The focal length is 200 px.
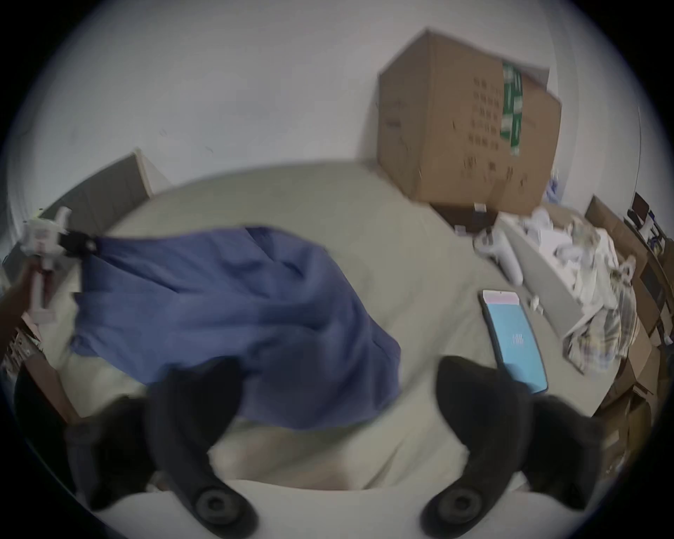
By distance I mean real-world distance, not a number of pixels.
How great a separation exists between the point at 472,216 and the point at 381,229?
28.6 centimetres

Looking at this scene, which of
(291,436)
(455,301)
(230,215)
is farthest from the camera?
(230,215)

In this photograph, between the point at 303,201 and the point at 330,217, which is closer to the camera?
the point at 330,217

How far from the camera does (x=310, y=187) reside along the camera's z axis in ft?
2.044

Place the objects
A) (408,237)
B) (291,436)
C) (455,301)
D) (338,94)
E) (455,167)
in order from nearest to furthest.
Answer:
(291,436) → (455,301) → (408,237) → (455,167) → (338,94)

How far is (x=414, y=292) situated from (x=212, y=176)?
1.237 m

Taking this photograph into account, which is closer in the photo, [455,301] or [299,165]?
[455,301]

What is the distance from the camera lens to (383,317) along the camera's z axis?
233 millimetres

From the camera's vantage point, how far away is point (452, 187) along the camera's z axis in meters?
0.458

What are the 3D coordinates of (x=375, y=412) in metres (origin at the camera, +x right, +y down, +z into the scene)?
(0.035, 0.130, 0.150)

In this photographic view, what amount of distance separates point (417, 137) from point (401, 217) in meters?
0.225

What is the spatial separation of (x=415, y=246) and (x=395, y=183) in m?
0.393

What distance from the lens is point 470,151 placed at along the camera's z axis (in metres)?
0.383

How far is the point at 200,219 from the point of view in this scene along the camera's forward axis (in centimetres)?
50.2

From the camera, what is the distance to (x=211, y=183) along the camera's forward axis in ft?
2.944

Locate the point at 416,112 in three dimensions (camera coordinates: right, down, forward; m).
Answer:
(0.204, -0.407, 0.382)

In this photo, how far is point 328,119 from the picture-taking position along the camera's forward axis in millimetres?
806

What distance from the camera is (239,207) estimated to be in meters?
0.534

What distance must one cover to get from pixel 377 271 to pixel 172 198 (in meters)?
1.208

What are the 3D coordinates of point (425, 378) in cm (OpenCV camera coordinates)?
(9.0, 11.0, 17.1)

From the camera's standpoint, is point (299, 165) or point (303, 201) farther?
point (299, 165)

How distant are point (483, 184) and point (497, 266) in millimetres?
303

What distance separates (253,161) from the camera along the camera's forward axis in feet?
3.038
